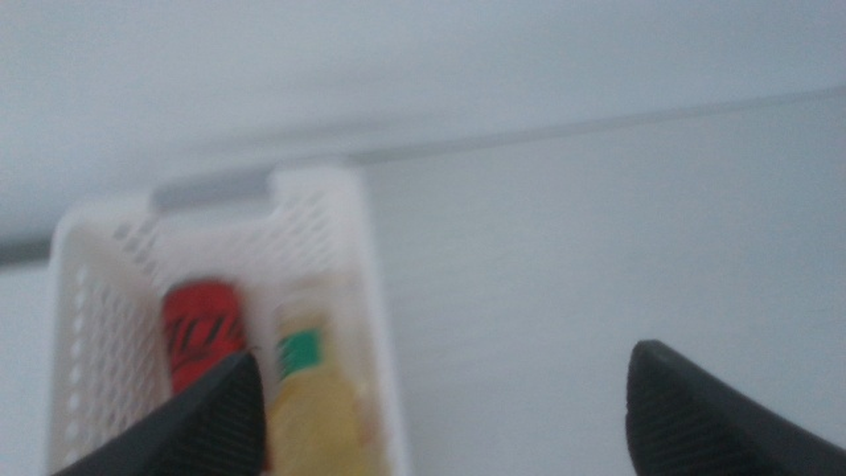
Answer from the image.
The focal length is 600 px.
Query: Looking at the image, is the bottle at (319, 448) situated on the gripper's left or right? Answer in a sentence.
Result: That's left.
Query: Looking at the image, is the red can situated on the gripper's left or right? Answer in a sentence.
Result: That's left.
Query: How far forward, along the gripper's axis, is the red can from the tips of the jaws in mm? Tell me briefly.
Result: Around 289mm to go.
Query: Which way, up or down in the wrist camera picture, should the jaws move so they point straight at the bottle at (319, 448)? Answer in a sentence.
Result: The answer is down.
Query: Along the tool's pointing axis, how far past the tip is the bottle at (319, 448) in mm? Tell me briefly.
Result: 202mm ahead.
